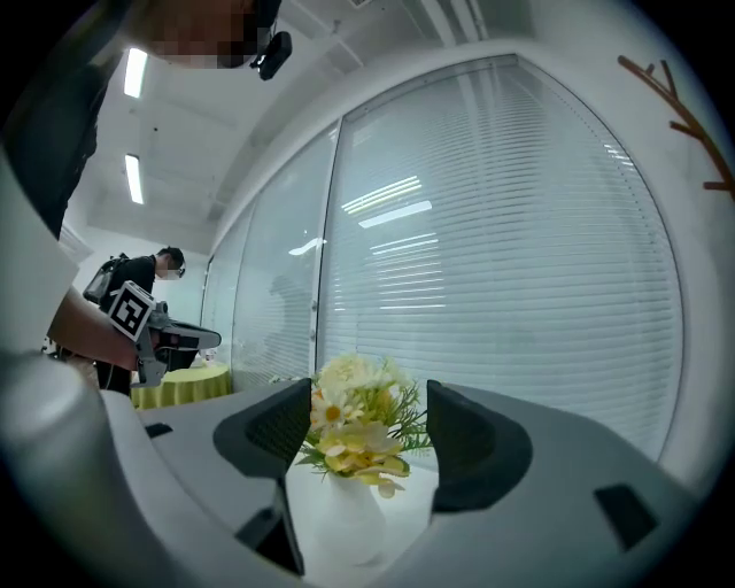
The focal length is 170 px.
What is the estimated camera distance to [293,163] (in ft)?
3.322

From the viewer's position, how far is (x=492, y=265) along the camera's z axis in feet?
1.060

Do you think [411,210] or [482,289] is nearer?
[482,289]

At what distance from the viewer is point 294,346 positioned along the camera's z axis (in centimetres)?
65.9

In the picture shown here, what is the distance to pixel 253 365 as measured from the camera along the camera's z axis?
2.871 ft

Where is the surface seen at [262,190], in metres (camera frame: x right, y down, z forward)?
(-0.973, -0.954, 1.312)

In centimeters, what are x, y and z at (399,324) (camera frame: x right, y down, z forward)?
(7.8, 7.8, 42.8)

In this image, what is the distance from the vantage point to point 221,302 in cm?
153.9

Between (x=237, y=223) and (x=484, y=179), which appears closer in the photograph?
(x=484, y=179)

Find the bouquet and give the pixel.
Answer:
(354, 419)

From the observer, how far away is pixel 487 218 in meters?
0.336

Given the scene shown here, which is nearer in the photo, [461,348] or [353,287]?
[461,348]

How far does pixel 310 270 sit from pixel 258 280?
20.59 inches

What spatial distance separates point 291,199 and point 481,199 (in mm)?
963

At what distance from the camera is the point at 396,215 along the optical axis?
18.82 inches

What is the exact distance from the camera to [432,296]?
0.390 meters

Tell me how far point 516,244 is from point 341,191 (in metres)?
0.631

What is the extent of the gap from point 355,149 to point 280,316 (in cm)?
83.4
